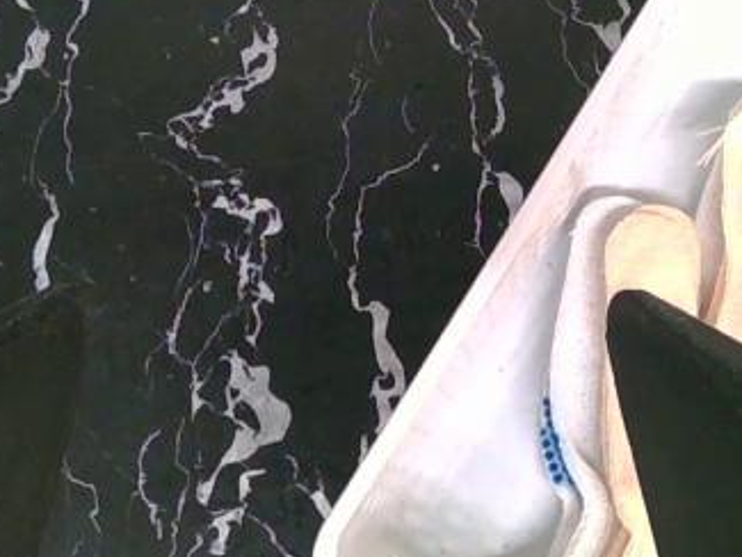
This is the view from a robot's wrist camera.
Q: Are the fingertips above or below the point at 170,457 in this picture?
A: above
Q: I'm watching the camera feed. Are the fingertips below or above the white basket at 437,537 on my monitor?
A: above
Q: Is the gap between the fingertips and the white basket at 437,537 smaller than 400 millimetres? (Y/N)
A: Y
